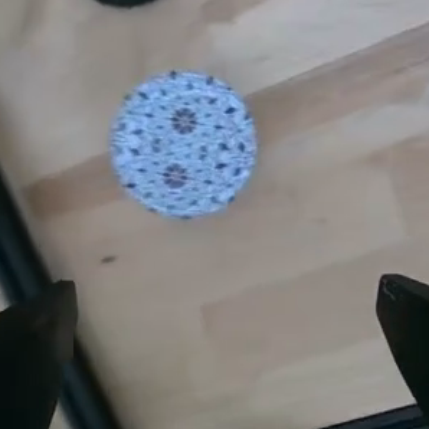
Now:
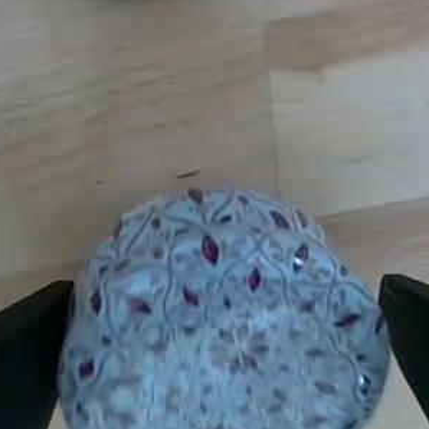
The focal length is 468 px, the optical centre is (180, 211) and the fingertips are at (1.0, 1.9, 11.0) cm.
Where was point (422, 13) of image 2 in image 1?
out of view
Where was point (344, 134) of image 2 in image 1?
[253, 47]
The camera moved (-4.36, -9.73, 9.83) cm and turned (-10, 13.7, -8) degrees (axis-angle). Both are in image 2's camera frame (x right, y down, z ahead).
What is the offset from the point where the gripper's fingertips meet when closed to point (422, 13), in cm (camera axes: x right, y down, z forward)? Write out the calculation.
Same point in image 1: out of view, so can't triangulate
Depth by eye: about 10.4 cm
Right of the camera = (x - centre x) * depth / focal length = (422 - 180) * 10.4 / 468 = 5.4 cm
Down from the camera = (y - centre y) * depth / focal length = (13 - 211) * 10.4 / 468 = -4.4 cm
From the fingertips = (right, down, depth) - fingertips = (5.4, -4.4, 10.4) - (1.0, 1.9, 11.0) = (4.4, -6.3, -0.6) cm
Between the fingers? no
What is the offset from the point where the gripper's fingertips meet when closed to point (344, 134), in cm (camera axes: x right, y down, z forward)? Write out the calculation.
Same point in image 1: (253, 47)
Lens distortion: small
Without the rotation = (253, 47) rotated by (10, -13.7, 8) degrees = (171, -43)
Shift in y = -43 - 134 = -177 px
Pixels from centre = -43 - 211 = -254 px
Depth = (focal length * move down - pixels from centre * move ahead) / shift = (468 * (-9.73) - (-254) * 9.83) / (-177) = (-4553.64 - (-2496.82)) / (-177) = -2056.82 / (-177) = 11.6 cm
Right of the camera = (x - centre x) * depth / focal length = (344 - 180) * 11.6 / 468 = 4.1 cm
Down from the camera = (y - centre y) * depth / focal length = (134 - 211) * 11.6 / 468 = -1.9 cm
From the fingertips = (right, down, depth) - fingertips = (4.1, -1.9, 11.6) - (1.0, 1.9, 11.0) = (3.1, -3.8, 0.6) cm
Between the fingers? no
